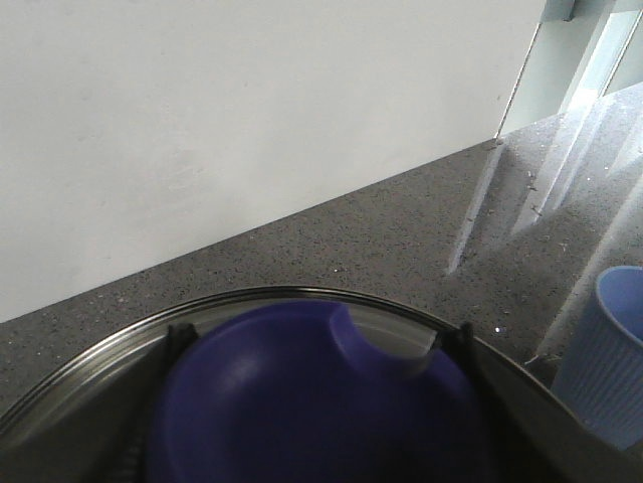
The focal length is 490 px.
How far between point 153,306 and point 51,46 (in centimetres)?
18.6

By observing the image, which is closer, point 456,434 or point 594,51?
point 456,434

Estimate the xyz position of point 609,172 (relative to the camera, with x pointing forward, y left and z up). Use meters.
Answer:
(0.670, -0.385, 0.065)

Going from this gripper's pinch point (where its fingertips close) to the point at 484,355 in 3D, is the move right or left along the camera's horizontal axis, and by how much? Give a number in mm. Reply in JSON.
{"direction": "right", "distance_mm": 33}

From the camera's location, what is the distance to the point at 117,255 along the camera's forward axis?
375 mm

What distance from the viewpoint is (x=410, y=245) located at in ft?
1.580

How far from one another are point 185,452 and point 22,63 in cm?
26.2

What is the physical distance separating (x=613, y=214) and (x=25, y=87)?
1.945 feet

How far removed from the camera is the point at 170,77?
33.0cm

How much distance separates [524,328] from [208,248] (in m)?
0.276

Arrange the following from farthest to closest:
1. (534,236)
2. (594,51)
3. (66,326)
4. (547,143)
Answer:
(594,51)
(547,143)
(534,236)
(66,326)

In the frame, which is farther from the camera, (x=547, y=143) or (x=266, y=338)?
(x=547, y=143)

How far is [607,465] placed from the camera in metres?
0.067

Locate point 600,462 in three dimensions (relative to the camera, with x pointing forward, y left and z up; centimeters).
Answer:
(6.7, -3.8, -3.2)

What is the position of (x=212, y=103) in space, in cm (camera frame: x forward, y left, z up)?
(36.2, 8.0, 8.6)

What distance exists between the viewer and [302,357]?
108mm

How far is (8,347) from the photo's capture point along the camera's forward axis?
0.326 meters

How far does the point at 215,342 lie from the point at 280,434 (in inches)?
0.90

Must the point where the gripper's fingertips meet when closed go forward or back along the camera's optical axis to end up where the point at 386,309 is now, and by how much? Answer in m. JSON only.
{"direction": "forward", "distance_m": 0.073}

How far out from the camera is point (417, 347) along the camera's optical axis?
180mm

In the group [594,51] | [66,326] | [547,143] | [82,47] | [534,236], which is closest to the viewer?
[82,47]

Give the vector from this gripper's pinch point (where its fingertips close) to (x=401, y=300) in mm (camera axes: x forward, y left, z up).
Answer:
(302, -68, -34)

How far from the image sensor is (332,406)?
103mm

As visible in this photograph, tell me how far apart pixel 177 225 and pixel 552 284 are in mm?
342

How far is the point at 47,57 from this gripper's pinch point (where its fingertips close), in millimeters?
253

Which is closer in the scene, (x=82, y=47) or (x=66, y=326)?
(x=82, y=47)

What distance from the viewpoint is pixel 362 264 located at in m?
0.448
